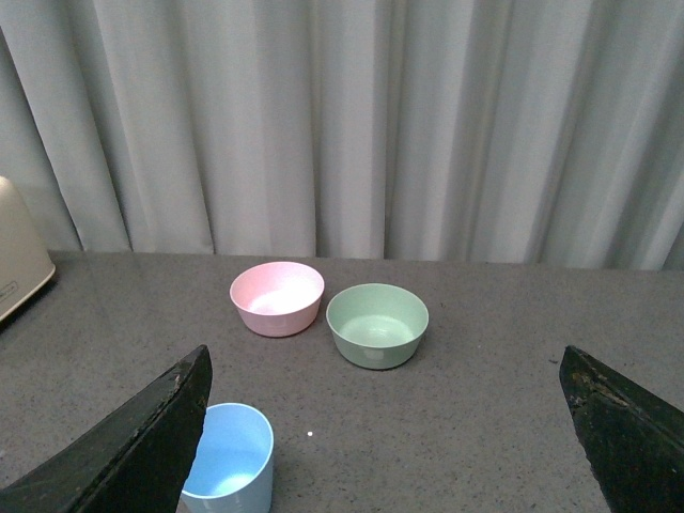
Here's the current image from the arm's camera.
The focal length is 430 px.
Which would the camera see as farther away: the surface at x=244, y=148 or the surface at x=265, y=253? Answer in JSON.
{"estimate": "surface at x=265, y=253"}
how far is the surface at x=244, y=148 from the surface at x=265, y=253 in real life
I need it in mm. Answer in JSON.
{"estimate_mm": 179}
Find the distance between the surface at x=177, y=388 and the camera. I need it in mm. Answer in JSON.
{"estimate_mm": 81}
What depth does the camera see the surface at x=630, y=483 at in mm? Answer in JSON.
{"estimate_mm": 78}
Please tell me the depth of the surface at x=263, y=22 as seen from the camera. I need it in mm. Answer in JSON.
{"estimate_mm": 520}
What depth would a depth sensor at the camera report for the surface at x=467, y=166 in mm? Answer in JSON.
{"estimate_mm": 645}
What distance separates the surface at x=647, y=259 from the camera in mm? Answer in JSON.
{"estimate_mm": 673}
